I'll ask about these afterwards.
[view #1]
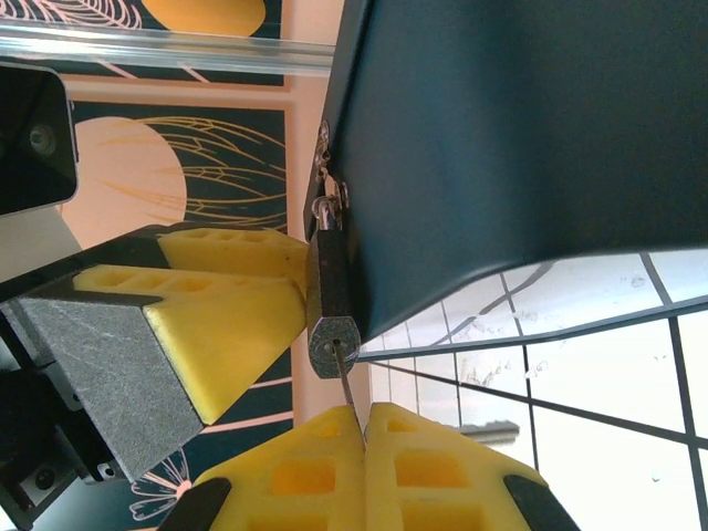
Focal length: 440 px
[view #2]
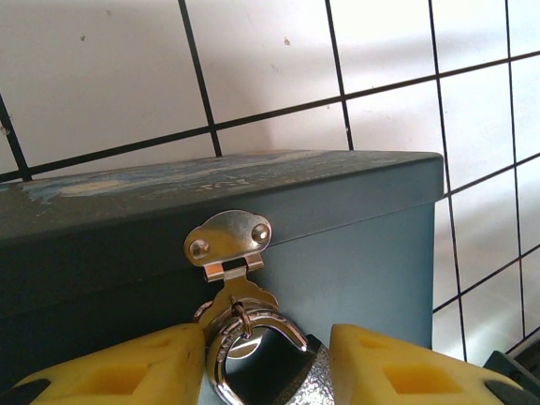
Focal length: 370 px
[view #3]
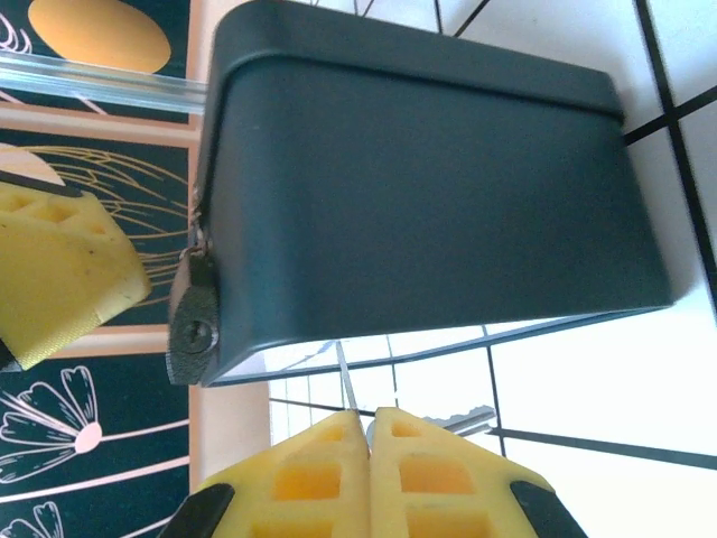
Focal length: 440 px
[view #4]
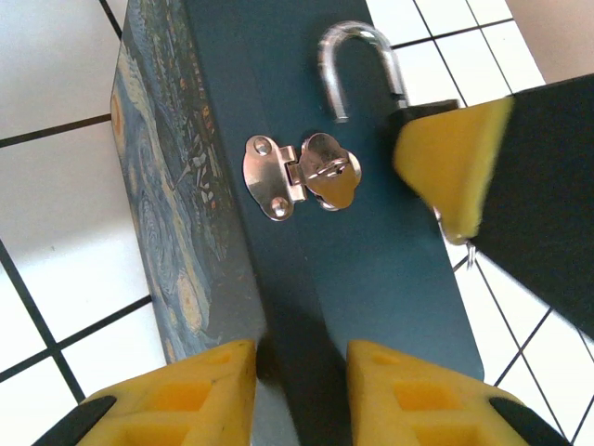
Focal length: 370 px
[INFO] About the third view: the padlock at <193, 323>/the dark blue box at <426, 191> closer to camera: dark blue box
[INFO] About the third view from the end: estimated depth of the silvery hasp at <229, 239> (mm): 89
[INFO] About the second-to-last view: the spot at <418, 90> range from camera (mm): 108
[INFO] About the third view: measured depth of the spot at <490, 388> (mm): 208
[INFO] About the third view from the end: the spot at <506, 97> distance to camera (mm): 352
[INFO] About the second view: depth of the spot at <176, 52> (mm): 203
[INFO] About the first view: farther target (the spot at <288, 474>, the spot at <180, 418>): spot at <180, 418>
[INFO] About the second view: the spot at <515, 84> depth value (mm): 356
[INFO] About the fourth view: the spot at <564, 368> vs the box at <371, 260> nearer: box at <371, 260>
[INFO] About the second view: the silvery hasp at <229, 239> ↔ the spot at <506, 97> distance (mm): 367
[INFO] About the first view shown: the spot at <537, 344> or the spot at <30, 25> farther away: spot at <30, 25>
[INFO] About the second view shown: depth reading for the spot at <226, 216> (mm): 88
